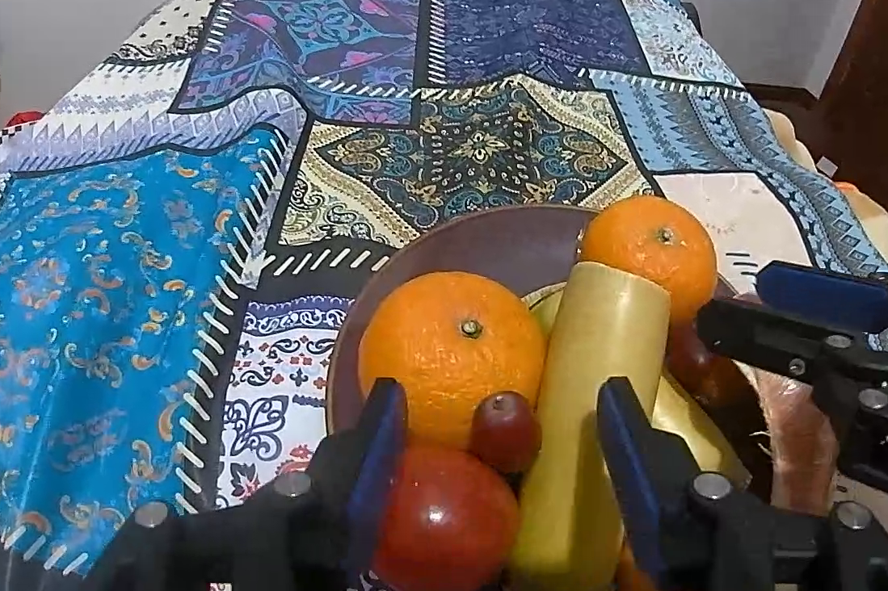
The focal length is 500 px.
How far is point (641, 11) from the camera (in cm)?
47.6
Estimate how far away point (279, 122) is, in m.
0.274
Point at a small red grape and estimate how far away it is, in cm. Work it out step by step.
Position in the image: (505, 429)
Endpoints: (472, 415), (538, 448)
Size in pixels = sqrt((538 - 472)^2 + (448 - 415)^2) = 74 px
Physical size ≈ 2.1 cm
Depth = focal length * physical size / size in pixels = 500 * 2.1 / 74 = 14.2 cm
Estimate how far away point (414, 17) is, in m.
0.427
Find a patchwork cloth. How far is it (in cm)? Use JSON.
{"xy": [101, 292], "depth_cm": 17.3}
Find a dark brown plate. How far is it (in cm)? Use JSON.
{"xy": [469, 243], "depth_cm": 23.1}
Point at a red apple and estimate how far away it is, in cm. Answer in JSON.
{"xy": [441, 524], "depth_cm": 11.4}
